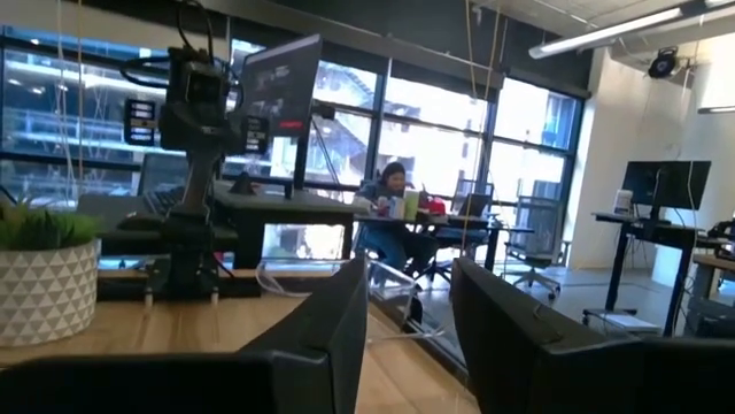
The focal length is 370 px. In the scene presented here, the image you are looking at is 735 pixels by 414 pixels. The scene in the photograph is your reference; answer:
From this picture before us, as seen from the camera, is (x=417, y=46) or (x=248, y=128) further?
(x=417, y=46)

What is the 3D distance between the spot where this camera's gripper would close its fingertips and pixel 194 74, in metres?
0.506

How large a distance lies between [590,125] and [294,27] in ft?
11.997

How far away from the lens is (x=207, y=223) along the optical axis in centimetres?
68.3

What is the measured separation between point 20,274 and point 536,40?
16.191 ft

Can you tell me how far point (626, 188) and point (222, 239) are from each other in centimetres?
325.1

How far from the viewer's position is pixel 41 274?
1.548 feet

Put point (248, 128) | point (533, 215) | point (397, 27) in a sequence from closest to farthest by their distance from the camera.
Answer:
1. point (248, 128)
2. point (397, 27)
3. point (533, 215)

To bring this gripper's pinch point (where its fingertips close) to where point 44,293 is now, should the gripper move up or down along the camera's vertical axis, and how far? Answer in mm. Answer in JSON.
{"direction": "down", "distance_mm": 90}

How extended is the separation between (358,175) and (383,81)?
996 mm

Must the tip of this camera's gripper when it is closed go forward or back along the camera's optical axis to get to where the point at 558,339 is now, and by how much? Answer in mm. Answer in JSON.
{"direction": "back", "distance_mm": 49}

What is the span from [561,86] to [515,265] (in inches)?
90.44

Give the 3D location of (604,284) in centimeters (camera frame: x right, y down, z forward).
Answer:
(266.7, 87.3, 430.7)

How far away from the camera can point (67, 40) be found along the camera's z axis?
2.932 metres

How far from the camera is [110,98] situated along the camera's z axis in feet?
10.218

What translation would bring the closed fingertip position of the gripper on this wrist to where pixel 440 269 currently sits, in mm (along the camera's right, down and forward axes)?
(659, 599, 3729)

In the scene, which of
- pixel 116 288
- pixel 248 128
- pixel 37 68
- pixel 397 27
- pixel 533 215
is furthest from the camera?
pixel 533 215

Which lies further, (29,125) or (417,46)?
(417,46)

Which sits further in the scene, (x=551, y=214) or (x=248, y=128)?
(x=551, y=214)

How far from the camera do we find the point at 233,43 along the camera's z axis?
3.283 m

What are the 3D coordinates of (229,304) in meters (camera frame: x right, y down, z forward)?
(-0.272, 0.176, 0.691)

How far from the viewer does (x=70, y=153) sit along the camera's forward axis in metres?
3.085

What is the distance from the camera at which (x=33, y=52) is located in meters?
2.898

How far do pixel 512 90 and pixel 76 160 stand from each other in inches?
174.83

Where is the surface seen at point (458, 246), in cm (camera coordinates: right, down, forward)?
(78.6, 35.0, 351.8)

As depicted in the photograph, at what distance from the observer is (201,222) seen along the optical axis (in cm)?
67.0

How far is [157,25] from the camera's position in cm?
311.2
